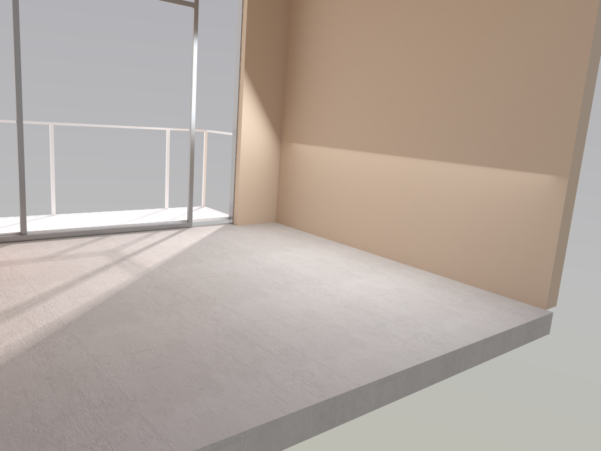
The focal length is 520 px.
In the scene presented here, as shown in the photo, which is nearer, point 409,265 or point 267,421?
point 267,421

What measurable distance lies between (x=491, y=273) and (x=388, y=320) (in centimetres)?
128

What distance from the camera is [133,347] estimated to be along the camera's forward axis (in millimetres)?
2890

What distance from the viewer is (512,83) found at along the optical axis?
13.4 ft

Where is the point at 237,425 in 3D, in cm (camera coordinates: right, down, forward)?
(-27, 86, 223)

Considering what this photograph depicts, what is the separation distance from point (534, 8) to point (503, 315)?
7.56ft

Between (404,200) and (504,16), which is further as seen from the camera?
(404,200)

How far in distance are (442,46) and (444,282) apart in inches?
81.1

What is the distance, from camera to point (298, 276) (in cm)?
440

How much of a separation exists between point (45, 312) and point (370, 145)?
11.0 feet

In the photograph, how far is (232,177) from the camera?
20.5 feet

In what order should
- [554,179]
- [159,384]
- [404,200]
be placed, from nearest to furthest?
[159,384], [554,179], [404,200]

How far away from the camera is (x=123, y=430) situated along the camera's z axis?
2142 mm

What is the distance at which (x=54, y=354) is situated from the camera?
9.00 feet

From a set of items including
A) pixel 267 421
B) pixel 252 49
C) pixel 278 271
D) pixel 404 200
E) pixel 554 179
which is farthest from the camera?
pixel 252 49

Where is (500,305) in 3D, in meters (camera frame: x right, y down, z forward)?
(1.55, 0.62, 4.05)

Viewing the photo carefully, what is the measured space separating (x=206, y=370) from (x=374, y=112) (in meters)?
3.37

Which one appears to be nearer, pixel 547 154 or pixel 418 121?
pixel 547 154

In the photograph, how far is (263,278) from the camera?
14.1 feet

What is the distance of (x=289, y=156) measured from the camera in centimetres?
631

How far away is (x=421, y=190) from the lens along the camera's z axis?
15.9 ft

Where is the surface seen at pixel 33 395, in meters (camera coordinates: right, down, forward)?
(-1.21, 0.77, 2.35)

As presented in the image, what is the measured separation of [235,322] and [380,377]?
3.39 feet
